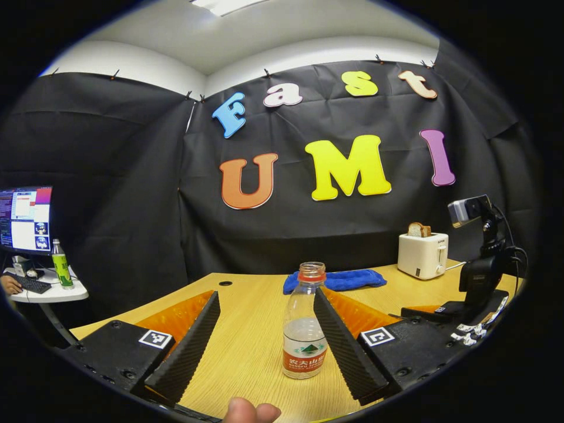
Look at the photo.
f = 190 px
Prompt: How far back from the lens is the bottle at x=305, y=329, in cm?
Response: I'd say 14.1 centimeters.

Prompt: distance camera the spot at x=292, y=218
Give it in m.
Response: 0.675 meters, roughly.

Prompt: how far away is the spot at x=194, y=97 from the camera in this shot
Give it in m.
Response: It's roughly 1.048 meters from the lens.

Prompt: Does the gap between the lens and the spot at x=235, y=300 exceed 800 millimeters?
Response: no

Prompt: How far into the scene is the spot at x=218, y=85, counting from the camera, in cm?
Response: 109.4 centimeters, roughly.

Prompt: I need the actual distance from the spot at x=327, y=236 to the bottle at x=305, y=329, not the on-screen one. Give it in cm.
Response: Somewhere around 51.4 centimeters.

